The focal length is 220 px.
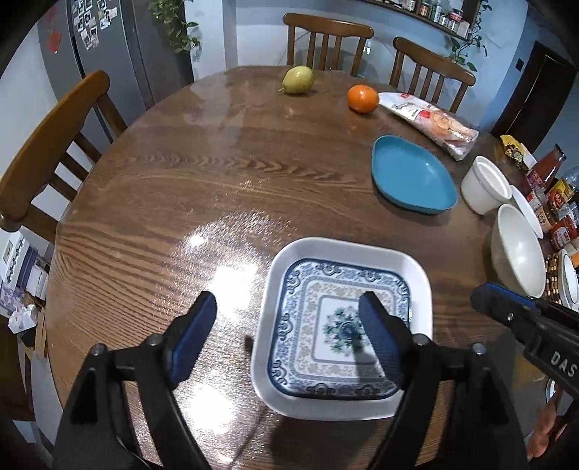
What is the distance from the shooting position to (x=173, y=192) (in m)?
0.237

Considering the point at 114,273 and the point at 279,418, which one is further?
the point at 114,273

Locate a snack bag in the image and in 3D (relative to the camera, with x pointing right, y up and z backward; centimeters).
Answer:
(430, 122), at (25.7, 21.1, -30.8)

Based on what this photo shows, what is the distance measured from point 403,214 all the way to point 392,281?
3.70 inches

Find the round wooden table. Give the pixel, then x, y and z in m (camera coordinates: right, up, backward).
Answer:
[216, 187], at (-0.085, 0.057, -0.243)

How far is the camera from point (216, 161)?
0.869ft

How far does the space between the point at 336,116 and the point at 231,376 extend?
0.390 metres

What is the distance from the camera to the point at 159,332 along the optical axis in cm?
16.1

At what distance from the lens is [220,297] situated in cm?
18.3

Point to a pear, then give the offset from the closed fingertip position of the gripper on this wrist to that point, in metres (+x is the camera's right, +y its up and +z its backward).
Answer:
[298,80], offset (0.013, 0.323, -0.204)

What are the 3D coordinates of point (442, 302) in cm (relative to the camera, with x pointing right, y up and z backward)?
(16.4, -7.1, -19.1)

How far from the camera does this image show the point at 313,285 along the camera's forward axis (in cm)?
18.7

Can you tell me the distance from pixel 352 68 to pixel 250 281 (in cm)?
114.9

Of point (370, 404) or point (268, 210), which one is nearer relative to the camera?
point (370, 404)

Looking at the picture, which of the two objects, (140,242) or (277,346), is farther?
(140,242)

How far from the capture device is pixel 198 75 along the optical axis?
39.76 inches

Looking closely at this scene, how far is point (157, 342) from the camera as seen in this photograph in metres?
0.068

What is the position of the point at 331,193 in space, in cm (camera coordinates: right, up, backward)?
(4.6, 4.9, -24.8)

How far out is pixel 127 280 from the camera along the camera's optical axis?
7.08 inches

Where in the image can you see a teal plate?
(412, 173)

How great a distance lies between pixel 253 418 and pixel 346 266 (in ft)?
0.517
